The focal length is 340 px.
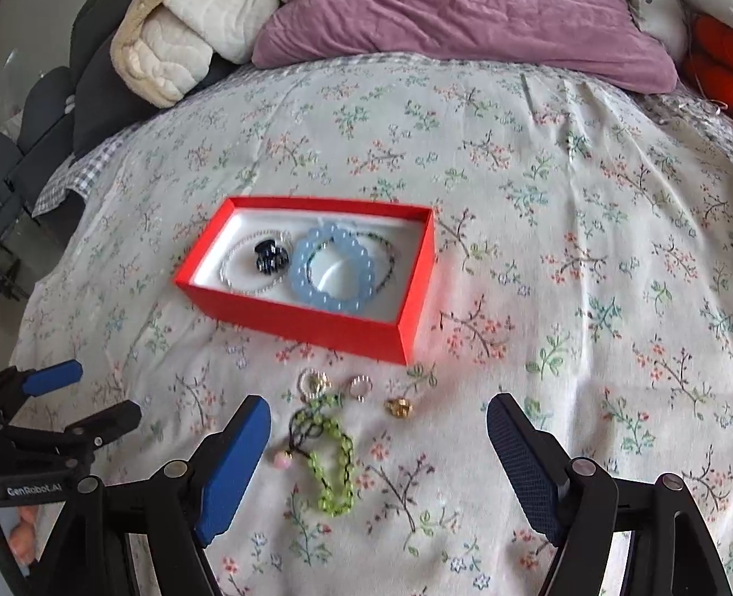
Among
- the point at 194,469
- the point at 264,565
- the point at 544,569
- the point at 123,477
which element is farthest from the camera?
the point at 123,477

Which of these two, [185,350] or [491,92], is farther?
[491,92]

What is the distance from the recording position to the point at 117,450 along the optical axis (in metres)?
0.215

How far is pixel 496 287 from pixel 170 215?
1.237ft

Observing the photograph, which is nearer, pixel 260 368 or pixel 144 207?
pixel 260 368

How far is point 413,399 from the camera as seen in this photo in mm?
206

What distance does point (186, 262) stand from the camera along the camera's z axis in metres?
0.242

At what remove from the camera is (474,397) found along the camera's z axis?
0.196 m

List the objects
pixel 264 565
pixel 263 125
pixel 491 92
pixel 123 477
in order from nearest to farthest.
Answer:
pixel 264 565 < pixel 123 477 < pixel 491 92 < pixel 263 125

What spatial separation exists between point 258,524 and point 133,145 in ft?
2.379

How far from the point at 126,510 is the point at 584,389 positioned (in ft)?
0.790

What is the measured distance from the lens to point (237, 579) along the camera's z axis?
15.0cm

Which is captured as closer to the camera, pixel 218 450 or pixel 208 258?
pixel 218 450

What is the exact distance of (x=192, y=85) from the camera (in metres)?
0.588

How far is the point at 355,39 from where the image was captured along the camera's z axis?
478 millimetres

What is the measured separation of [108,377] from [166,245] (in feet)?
0.532

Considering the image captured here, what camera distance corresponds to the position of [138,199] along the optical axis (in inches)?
17.13

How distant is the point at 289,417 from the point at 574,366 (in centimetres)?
19.4

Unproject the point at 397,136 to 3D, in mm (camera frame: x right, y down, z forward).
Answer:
(33, -176, 342)

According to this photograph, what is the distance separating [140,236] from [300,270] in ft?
0.943

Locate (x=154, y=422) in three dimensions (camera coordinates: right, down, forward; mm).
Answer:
(-174, 99, 226)

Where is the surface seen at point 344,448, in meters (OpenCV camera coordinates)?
(-0.014, 0.089, 0.189)

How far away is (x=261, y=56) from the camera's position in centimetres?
54.2
